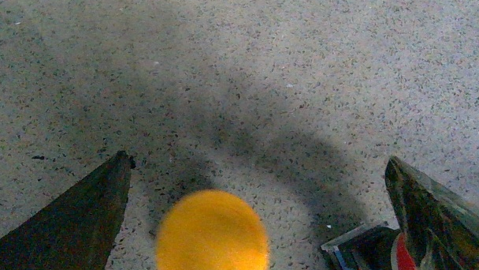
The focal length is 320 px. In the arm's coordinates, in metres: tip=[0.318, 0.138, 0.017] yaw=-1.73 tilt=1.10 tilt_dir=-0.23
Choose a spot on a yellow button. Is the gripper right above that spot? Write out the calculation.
Yellow button: pixel (212, 236)
Spot straight below the gripper: (218, 219)
Error right in the picture ≈ -0.012 m
Error up in the picture ≈ -0.020 m
Picture right, in the arm's axes = (cos(yaw), sin(yaw)) = (cos(-1.73), sin(-1.73)) = (-0.159, -0.987)
Picture up, in the arm's axes = (-sin(yaw), cos(yaw)) = (0.987, -0.159)
Move = error right × picture right + error up × picture up = -0.012 × (-0.159, -0.987) + (-0.020) × (0.987, -0.159) = (-0.018, 0.015) m
New position = tip + move = (0.318, 0.138) + (-0.018, 0.015) = (0.300, 0.153) m
Distance to move = √((-0.018)² + 0.015²) = 0.023 m
Lined up (within 0.02 m)? 0.023 ≥ 0.02, so no
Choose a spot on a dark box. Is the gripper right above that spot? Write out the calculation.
Dark box: pixel (365, 256)
Spot straight below the gripper: (218, 219)
Error right in the picture ≈ 0.063 m
Error up in the picture ≈ -0.020 m
Picture right, in the arm's axes = (cos(yaw), sin(yaw)) = (cos(-1.73), sin(-1.73)) = (-0.159, -0.987)
Picture up, in the arm's axes = (-sin(yaw), cos(yaw)) = (0.987, -0.159)
Move = error right × picture right + error up × picture up = 0.063 × (-0.159, -0.987) + (-0.020) × (0.987, -0.159) = (-0.030, -0.059) m
New position = tip + move = (0.318, 0.138) + (-0.030, -0.059) = (0.288, 0.079) m
Distance to move = √((-0.030)² + (-0.059)²) = 0.066 m
Lined up (within 0.02 m)? 0.066 ≥ 0.02, so no
